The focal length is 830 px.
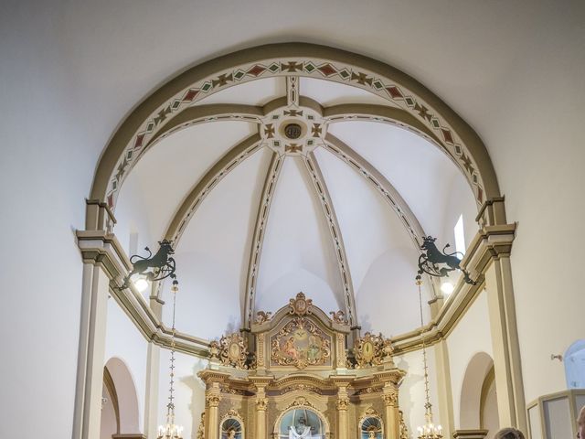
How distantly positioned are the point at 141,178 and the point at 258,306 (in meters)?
5.11

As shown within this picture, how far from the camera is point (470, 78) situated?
35.8 ft

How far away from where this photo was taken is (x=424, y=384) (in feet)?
55.6

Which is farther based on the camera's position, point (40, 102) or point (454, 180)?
point (454, 180)

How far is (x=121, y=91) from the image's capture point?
36.0 feet

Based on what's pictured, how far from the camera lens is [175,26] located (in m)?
10.4

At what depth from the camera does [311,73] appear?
1232 cm

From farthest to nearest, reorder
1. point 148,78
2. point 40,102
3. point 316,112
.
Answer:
point 316,112 → point 148,78 → point 40,102

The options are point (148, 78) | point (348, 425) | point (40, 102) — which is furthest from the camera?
point (348, 425)

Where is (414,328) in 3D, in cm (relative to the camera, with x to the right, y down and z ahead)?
(257, 230, 1758)

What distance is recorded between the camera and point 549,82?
8812 mm

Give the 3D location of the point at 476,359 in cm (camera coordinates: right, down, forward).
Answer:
(317, 242, 1437)

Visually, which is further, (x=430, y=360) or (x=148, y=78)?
(x=430, y=360)

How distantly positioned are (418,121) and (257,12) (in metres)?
3.71

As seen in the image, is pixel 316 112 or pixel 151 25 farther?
pixel 316 112

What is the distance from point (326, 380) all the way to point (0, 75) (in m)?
11.7

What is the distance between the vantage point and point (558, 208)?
8.75m

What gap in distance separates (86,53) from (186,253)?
27.7ft

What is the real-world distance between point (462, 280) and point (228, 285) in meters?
6.59

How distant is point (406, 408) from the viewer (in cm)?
1731

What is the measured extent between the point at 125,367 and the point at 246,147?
4626mm

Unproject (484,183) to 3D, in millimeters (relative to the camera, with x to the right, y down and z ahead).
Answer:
(2627, -493, 11391)

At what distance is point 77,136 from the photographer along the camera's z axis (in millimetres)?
10359
